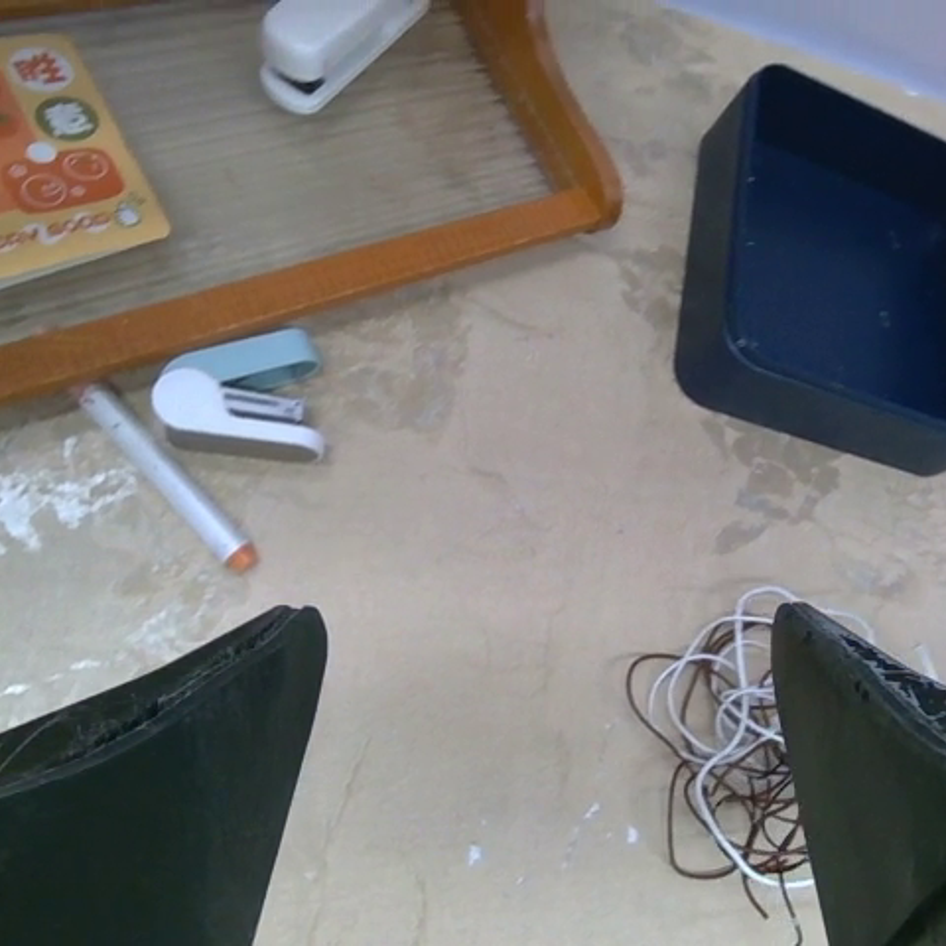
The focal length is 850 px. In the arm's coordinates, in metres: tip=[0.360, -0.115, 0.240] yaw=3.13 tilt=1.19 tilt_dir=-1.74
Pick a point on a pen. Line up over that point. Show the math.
Pen: pixel (229, 542)
Going straight down, the gripper lands at: (364, 709)
Gap right in the picture ≈ -0.059 m
Gap up in the picture ≈ 0.061 m
Picture right, in the arm's axes = (cos(yaw), sin(yaw)) = (cos(3.13), sin(3.13)) = (-1.000, 0.012)
Picture up, in the arm's axes = (-sin(yaw), cos(yaw)) = (-0.012, -1.000)
Move = gap right × picture right + gap up × picture up = -0.059 × (-1.000, 0.012) + 0.061 × (-0.012, -1.000) = (0.058, -0.062) m
New position = tip + move = (0.360, -0.115) + (0.058, -0.062) = (0.418, -0.177) m
Distance to move = √(0.058² + (-0.062)²) = 0.085 m
Lined up to begin with (within 0.02 m)? 0.085 ≥ 0.02, so no
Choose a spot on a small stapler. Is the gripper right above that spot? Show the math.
Small stapler: pixel (316, 44)
Going straight down, the gripper lands at: (364, 709)
Gap right in the picture ≈ -0.052 m
Gap up in the picture ≈ 0.263 m
Picture right, in the arm's axes = (cos(yaw), sin(yaw)) = (cos(3.13), sin(3.13)) = (-1.000, 0.012)
Picture up, in the arm's axes = (-sin(yaw), cos(yaw)) = (-0.012, -1.000)
Move = gap right × picture right + gap up × picture up = -0.052 × (-1.000, 0.012) + 0.263 × (-0.012, -1.000) = (0.049, -0.264) m
New position = tip + move = (0.360, -0.115) + (0.049, -0.264) = (0.409, -0.379) m
Distance to move = √(0.049² + (-0.264)²) = 0.269 m
Lined up (within 0.02 m)? 0.269 ≥ 0.02, so no
